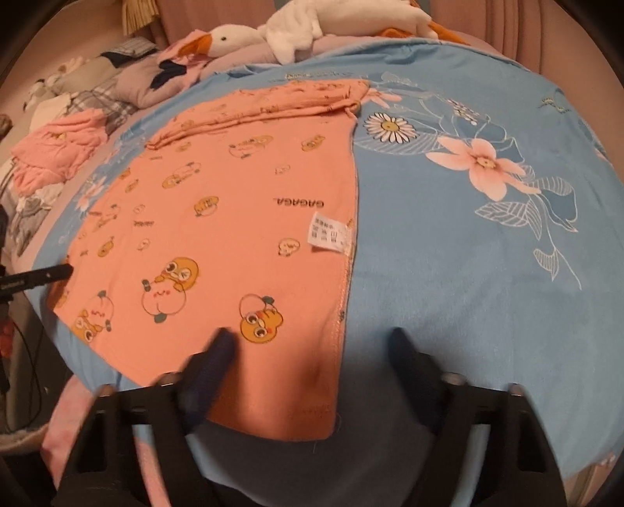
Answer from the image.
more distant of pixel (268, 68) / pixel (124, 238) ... Pixel (268, 68)
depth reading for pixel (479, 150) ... 18 centimetres
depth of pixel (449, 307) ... 11 centimetres
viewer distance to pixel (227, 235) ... 16 centimetres
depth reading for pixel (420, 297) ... 11 centimetres
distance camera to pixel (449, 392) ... 6 centimetres
